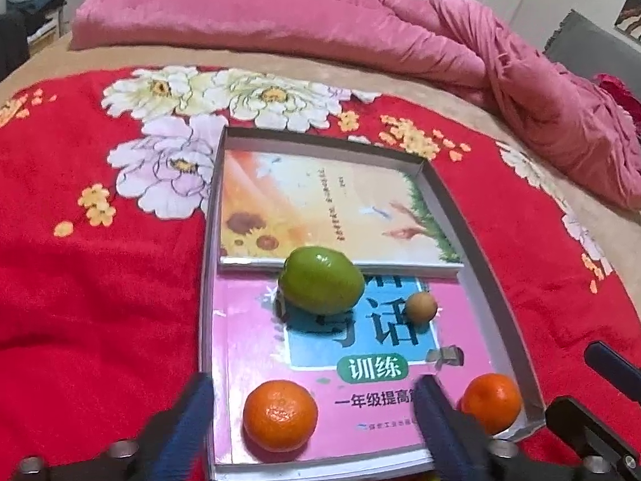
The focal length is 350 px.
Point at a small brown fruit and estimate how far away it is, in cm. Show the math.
Location: (420, 306)
Endpoints: (406, 320), (433, 297)
Size in the image = √((433 - 406)² + (320 - 297)²) = 35 px
Real size ≈ 2.6 cm
Distance from the camera = focal length × real size / size in the image = 350 × 2.6 / 35 = 26.0 cm
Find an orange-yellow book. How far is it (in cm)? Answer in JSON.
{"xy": [318, 197], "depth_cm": 29.6}
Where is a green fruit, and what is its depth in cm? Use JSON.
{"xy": [323, 279], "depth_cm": 20.8}
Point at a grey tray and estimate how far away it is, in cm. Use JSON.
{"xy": [207, 297], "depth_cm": 20.2}
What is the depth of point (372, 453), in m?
0.186
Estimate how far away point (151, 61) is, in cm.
43.3
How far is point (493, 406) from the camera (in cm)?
18.8
